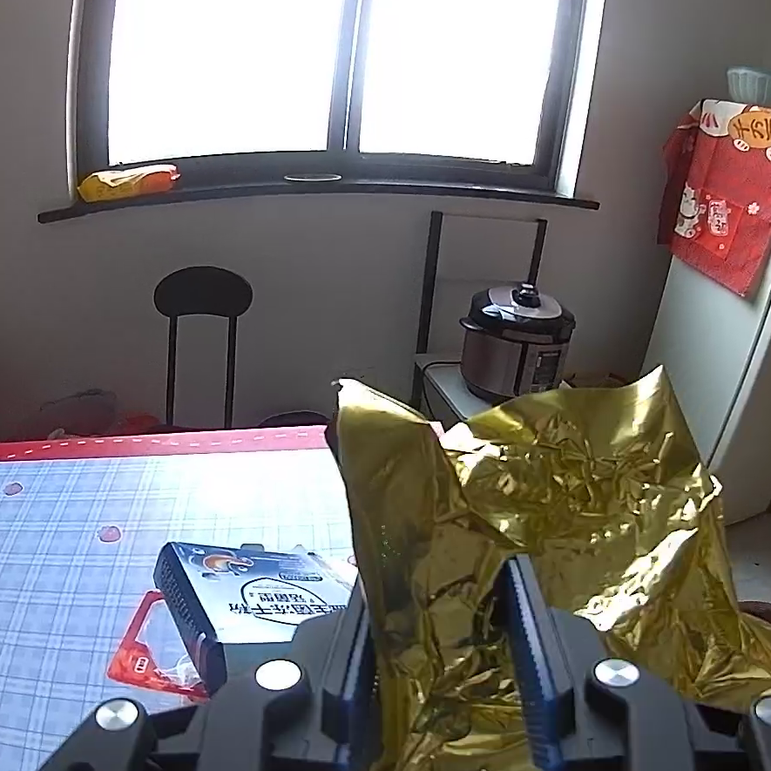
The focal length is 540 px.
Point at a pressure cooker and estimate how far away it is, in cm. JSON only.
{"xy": [519, 330], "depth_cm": 125.4}
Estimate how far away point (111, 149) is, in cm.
104.7
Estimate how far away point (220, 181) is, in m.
1.210
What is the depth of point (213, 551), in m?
0.350
